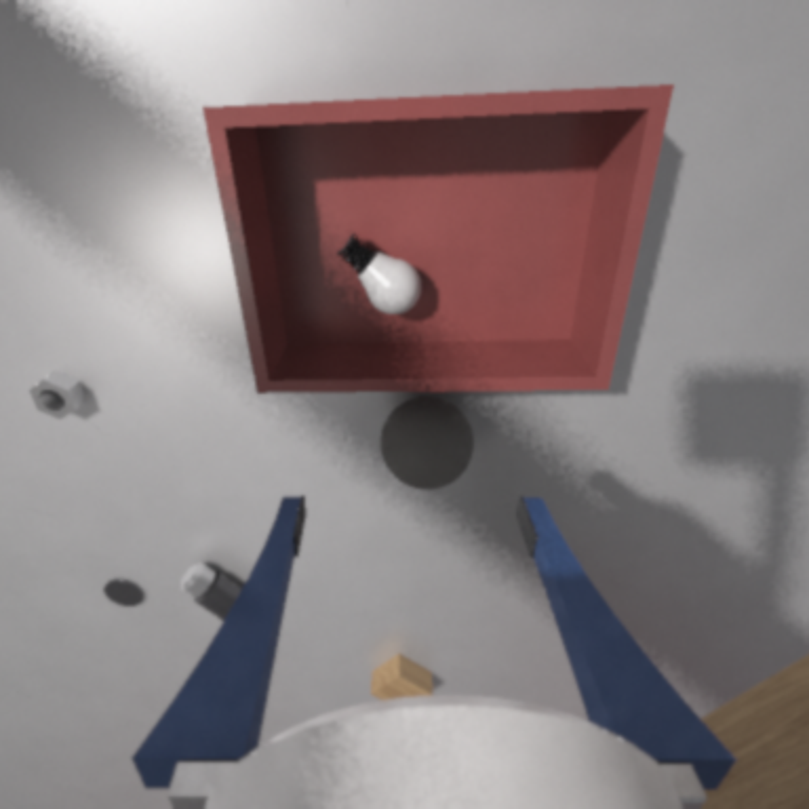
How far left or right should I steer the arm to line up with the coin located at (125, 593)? left by 175 mm
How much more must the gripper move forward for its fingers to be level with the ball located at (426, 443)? 54 mm
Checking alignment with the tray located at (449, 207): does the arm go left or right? right
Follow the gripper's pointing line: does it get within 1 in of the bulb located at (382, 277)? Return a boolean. false
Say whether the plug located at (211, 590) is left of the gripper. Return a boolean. true
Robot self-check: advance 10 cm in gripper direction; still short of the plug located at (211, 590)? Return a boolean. false
